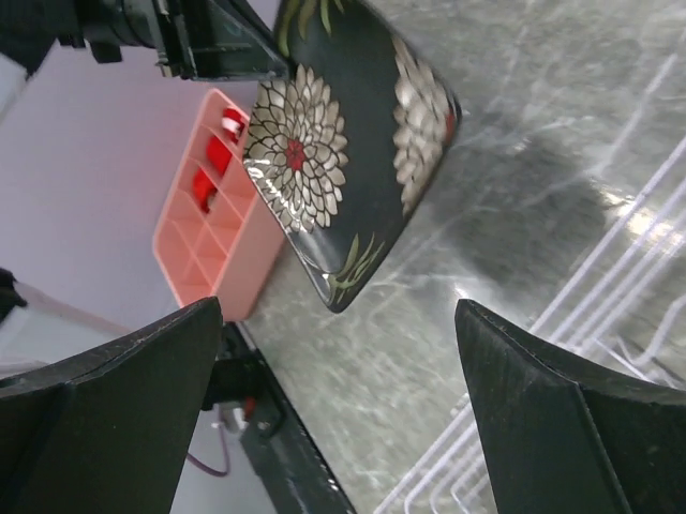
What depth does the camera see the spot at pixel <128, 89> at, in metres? 0.594 m
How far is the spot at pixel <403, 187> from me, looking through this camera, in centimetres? 25.6 cm
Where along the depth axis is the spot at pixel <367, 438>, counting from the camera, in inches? 19.1 in
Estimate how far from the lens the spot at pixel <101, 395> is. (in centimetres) 7.9 cm
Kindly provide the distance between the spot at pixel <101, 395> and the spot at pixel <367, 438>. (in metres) 0.451 m
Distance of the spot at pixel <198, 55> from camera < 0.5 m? yes
